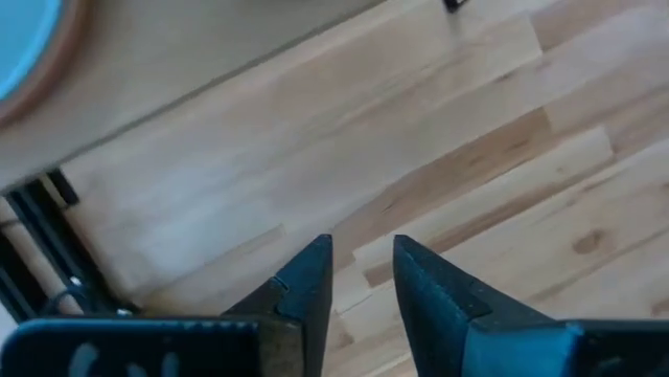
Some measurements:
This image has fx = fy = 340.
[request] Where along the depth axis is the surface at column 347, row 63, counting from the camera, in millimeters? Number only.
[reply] 308
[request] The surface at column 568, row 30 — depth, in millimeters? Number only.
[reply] 318
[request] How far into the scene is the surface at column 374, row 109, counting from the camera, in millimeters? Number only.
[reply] 315
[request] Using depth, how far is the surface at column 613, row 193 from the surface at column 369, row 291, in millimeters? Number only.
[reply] 269
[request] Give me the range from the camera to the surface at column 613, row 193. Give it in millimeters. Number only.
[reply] 343
